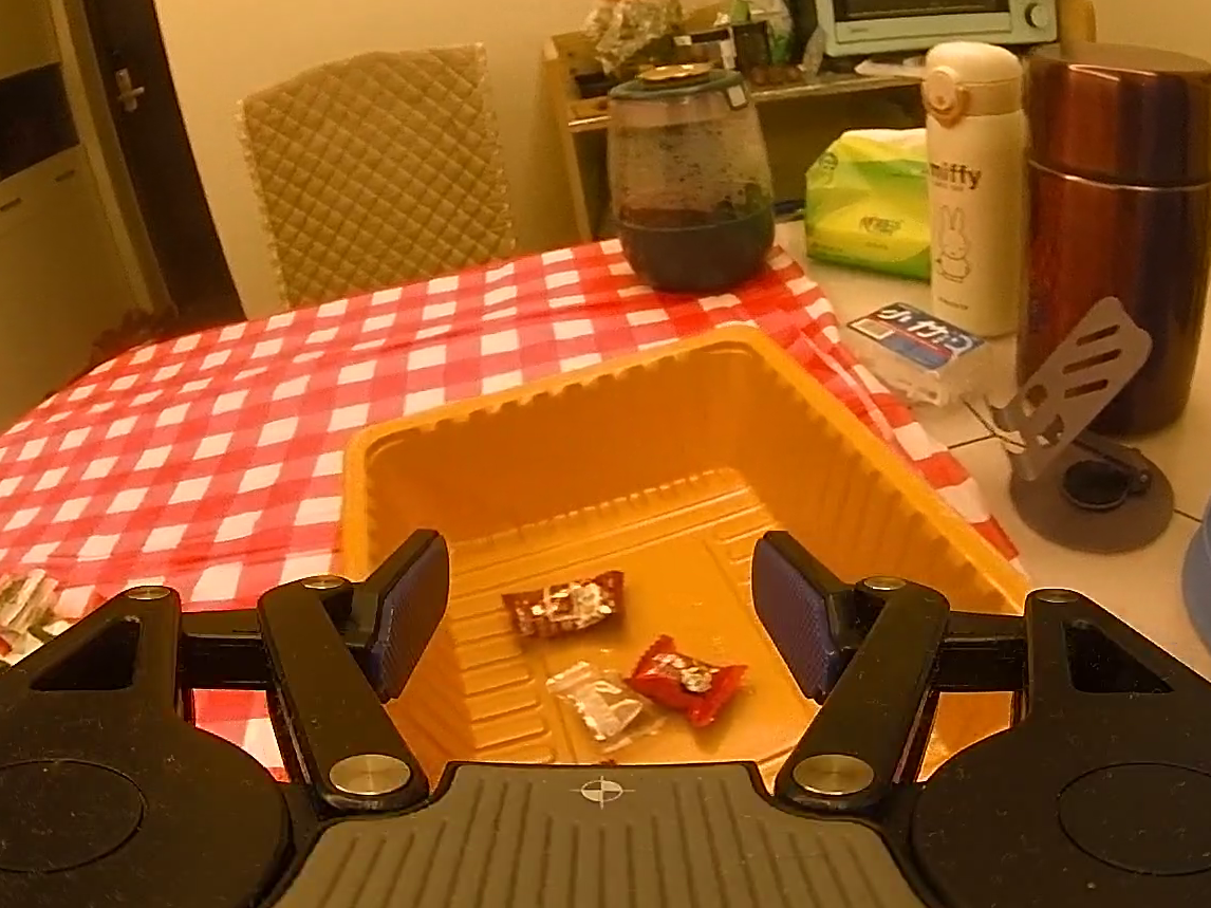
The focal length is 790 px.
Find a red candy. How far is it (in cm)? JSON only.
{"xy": [688, 681], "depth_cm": 26.6}
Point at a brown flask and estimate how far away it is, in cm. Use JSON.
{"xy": [1121, 229], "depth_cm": 31.9}
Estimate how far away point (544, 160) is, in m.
1.461
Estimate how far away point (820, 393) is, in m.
0.337
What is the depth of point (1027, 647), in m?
0.074
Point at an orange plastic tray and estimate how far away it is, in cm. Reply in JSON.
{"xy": [815, 399], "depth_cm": 33.6}
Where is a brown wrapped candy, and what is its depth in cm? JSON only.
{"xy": [566, 605], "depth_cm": 31.8}
